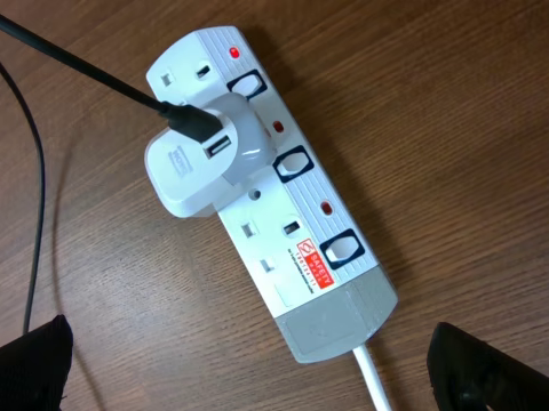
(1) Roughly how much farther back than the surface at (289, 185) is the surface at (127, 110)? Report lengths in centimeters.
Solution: 5.8
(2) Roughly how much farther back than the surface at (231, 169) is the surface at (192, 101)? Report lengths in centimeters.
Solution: 4.0
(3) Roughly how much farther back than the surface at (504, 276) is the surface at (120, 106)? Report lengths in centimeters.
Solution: 6.5
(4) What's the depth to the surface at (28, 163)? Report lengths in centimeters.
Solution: 29.3
